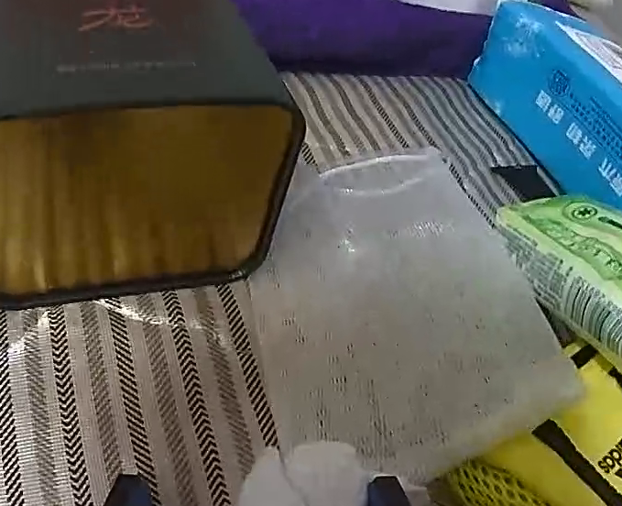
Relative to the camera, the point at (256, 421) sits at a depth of 14 cm.
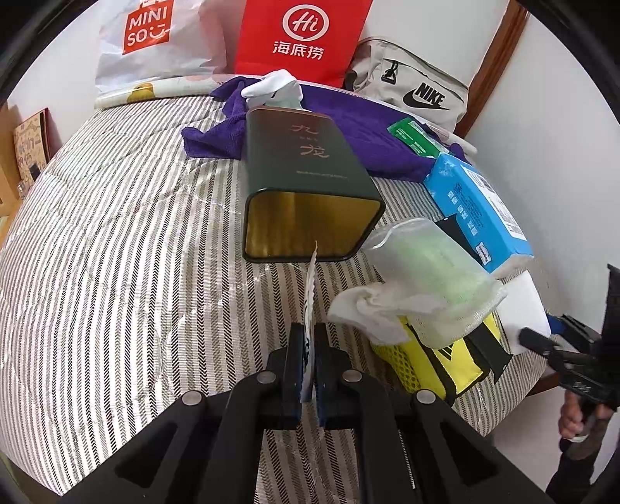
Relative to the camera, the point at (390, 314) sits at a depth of 12 cm.
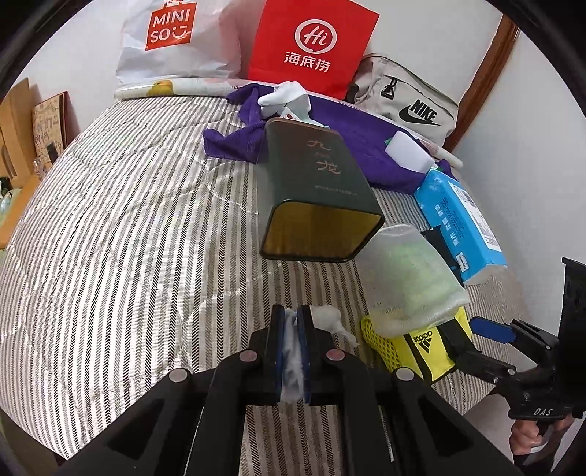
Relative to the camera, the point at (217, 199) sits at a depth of 19 cm.
